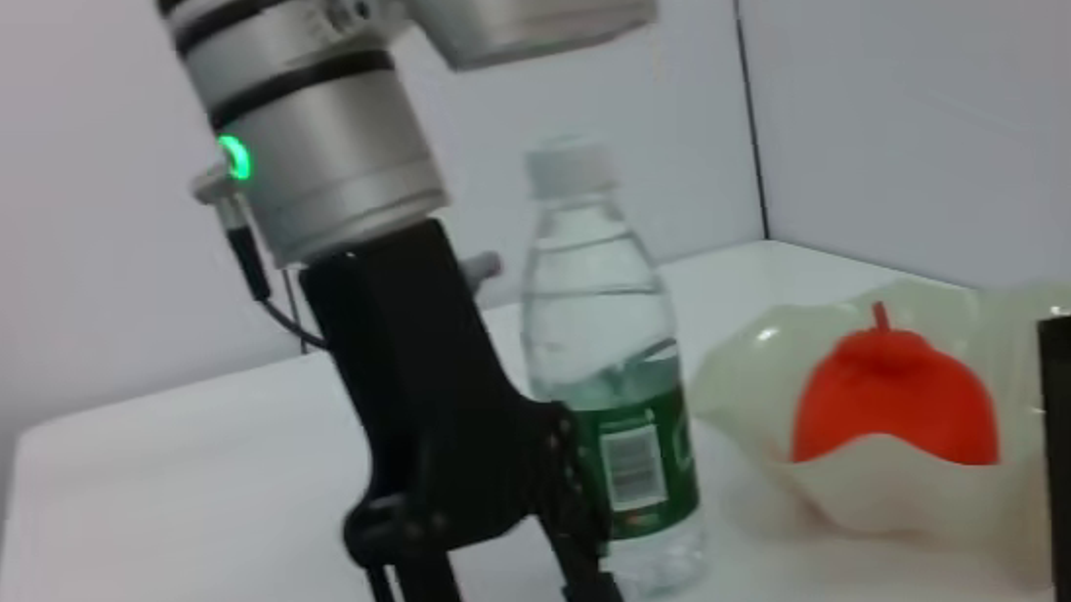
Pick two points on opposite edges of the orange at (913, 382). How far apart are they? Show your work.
Physical size ~ 7.2 cm
Endpoints: (807, 381), (982, 383)
Size in the image = sqrt((982 - 807)**2 + (383 - 381)**2) = 175 px
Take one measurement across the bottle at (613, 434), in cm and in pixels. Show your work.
Physical size ~ 17.2 cm
Endpoints: (572, 147), (636, 590)
Size in the image = sqrt((636 - 572)**2 + (590 - 147)**2) = 448 px
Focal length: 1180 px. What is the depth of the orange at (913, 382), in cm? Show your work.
Depth = focal length * physical size / size in the image = 1180 * 7.2 / 175 = 48.5 cm
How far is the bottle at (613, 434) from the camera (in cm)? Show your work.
Depth = focal length * physical size / size in the image = 1180 * 17.2 / 448 = 45.3 cm
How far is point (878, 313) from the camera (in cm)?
51.3
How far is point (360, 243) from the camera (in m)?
0.32
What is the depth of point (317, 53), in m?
0.32
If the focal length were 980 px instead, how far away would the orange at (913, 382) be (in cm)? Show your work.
Depth = focal length * physical size / size in the image = 980 * 7.2 / 175 = 40.3 cm
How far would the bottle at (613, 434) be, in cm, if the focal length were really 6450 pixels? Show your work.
Depth = focal length * physical size / size in the image = 6450 * 17.2 / 448 = 247.6 cm
